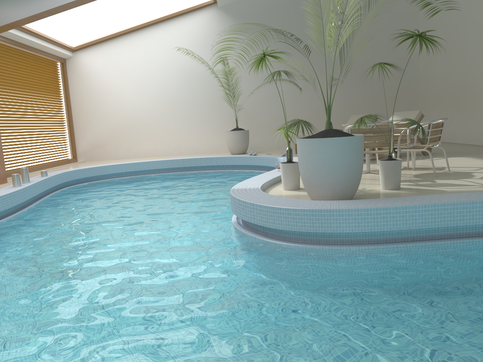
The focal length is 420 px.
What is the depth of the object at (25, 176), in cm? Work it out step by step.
Endpoints: (23, 167), (26, 183)
Actual size: about 26.4 cm
Size in the image = sqrt((26 - 23)^2 + (183 - 167)^2) = 16 px
Distance from the camera = focal length * actual size / size in the image = 420 * 26.4 / 16 = 693.0 cm
